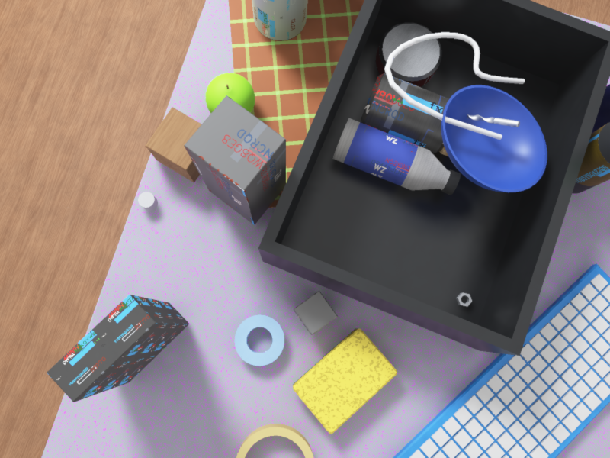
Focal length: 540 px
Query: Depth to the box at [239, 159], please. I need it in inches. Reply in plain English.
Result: Around 20.9 inches.
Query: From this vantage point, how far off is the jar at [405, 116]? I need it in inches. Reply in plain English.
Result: Its depth is about 26.2 inches.
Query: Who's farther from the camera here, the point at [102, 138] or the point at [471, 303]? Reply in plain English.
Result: The point at [102, 138].
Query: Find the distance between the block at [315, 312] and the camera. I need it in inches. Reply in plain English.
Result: Looks like 25.7 inches.
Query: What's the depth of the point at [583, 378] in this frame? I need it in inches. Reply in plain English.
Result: The camera is 26.4 inches from the point at [583, 378].
